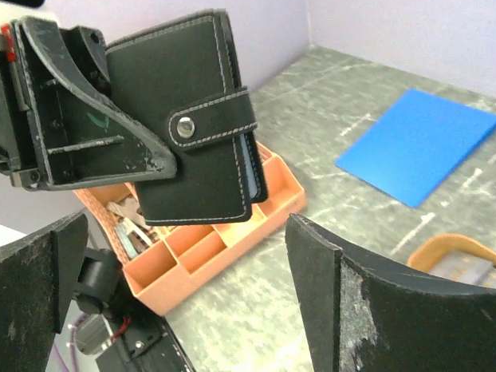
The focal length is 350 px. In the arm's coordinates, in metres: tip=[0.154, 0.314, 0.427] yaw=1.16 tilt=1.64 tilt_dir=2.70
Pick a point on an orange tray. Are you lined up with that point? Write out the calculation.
Orange tray: pixel (196, 250)
Going straight down, the gripper lands: below the picture
Gap right in the picture: about -0.132 m
Gap up in the picture: about 0.230 m
Picture right, in the arm's axes = (cos(yaw), sin(yaw)) = (cos(1.16), sin(1.16)) = (0.399, 0.917)
Picture up, in the arm's axes = (-sin(yaw), cos(yaw)) = (-0.917, 0.399)
Move = gap right * picture right + gap up * picture up = -0.132 * (0.399, 0.917) + 0.230 * (-0.917, 0.399) = (-0.264, -0.029) m
New position = tip + move = (0.154, 0.314) + (-0.264, -0.029) = (-0.110, 0.285) m
Distance to move = sqrt((-0.264)^2 + (-0.029)^2) = 0.266 m
Lined up (within 0.02 m)? 0.266 >= 0.02, so no
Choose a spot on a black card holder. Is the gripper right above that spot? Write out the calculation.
Black card holder: pixel (177, 89)
Going straight down, the gripper lands: below the picture
Gap right in the picture: about 0.003 m
Gap up in the picture: about 0.067 m
Picture right, in the arm's axes = (cos(yaw), sin(yaw)) = (cos(1.16), sin(1.16)) = (0.399, 0.917)
Picture up, in the arm's axes = (-sin(yaw), cos(yaw)) = (-0.917, 0.399)
Move = gap right * picture right + gap up * picture up = 0.003 * (0.399, 0.917) + 0.067 * (-0.917, 0.399) = (-0.060, 0.029) m
New position = tip + move = (0.154, 0.314) + (-0.060, 0.029) = (0.094, 0.343) m
Distance to move = sqrt((-0.060)^2 + 0.029^2) = 0.067 m
Lined up (within 0.02 m)? 0.067 >= 0.02, so no
